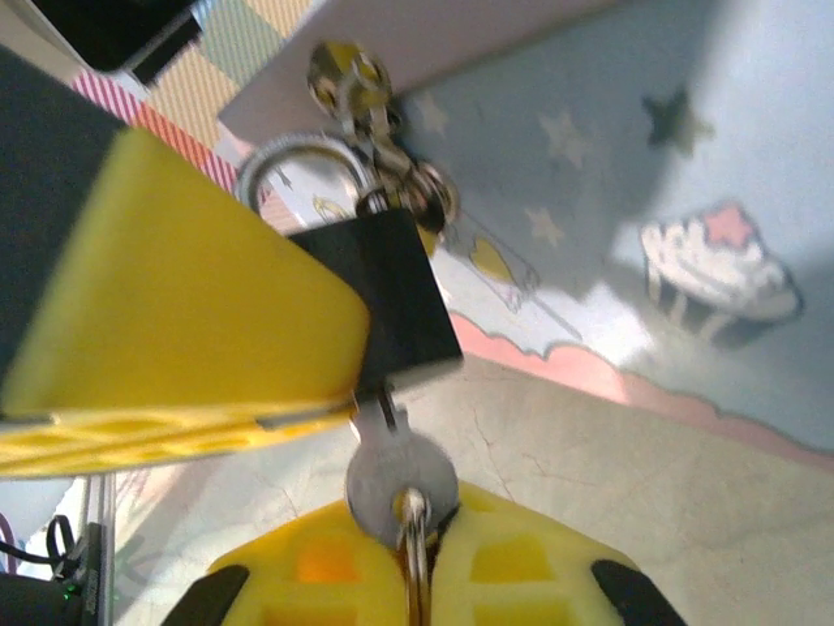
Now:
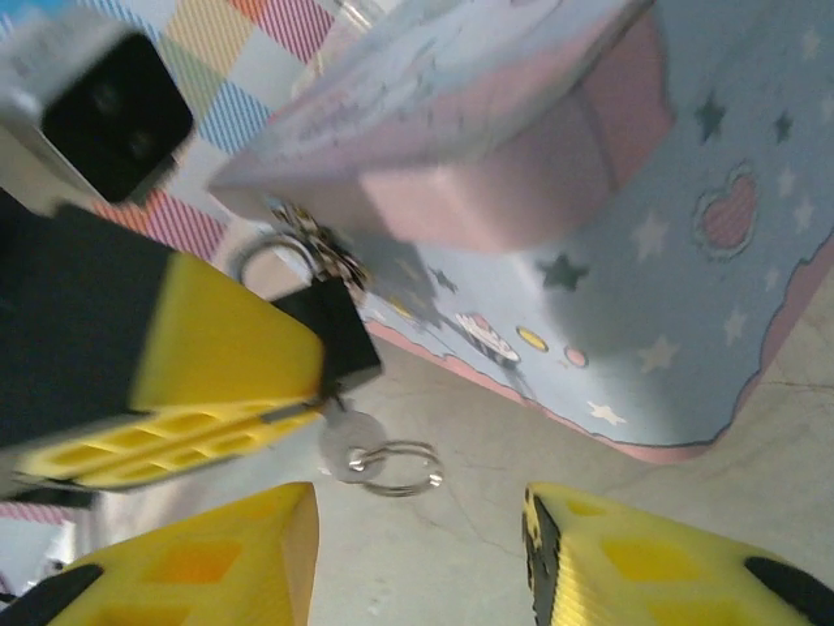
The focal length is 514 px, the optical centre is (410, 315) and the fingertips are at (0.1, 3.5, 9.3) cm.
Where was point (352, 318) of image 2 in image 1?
[422, 277]
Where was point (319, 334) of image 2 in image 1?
[366, 298]
